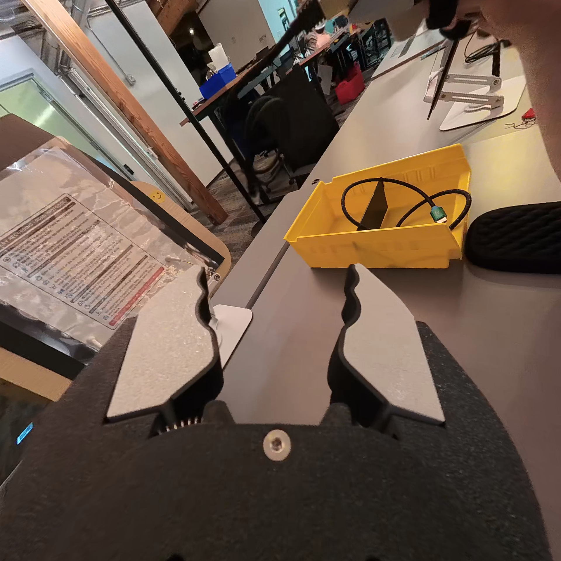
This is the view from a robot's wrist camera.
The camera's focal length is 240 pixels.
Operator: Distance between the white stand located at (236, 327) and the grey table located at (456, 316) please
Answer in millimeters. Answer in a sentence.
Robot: My estimate is 404 millimetres.
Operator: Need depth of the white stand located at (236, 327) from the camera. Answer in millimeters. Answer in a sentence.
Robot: The white stand located at (236, 327) sits about 532 millimetres away.
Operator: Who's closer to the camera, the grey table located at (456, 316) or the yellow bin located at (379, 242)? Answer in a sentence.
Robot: The grey table is nearer.
